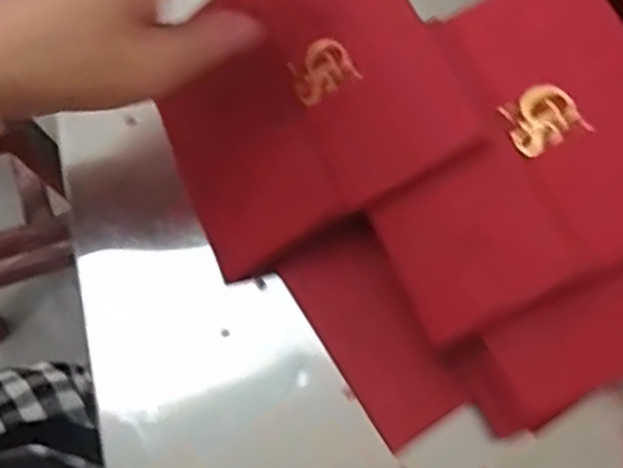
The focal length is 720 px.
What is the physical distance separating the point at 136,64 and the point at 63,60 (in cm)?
2.8

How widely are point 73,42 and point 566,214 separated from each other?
213 mm

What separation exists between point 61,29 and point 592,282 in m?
0.233

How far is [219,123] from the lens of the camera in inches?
14.11

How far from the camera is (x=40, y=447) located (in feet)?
1.452

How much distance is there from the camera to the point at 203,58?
0.301 meters

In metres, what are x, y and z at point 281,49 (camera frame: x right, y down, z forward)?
(-0.015, -0.092, 0.356)

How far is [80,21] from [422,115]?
0.154 m

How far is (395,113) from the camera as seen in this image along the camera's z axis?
334mm

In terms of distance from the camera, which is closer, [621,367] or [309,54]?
[621,367]

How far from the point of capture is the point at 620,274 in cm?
29.9

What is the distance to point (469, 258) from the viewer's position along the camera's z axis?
0.308 meters

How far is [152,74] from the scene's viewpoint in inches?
11.57

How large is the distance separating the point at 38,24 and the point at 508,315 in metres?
0.219

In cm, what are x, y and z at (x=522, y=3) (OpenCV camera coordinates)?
(9.9, -10.8, 33.8)

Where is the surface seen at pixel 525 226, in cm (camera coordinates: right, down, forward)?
(9.0, -0.3, 30.7)

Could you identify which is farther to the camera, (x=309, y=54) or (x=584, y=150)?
(x=309, y=54)

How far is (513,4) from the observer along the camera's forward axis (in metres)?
0.339

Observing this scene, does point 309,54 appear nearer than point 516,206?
No

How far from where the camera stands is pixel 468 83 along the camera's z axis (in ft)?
1.095

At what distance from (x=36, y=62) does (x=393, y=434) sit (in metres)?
0.219
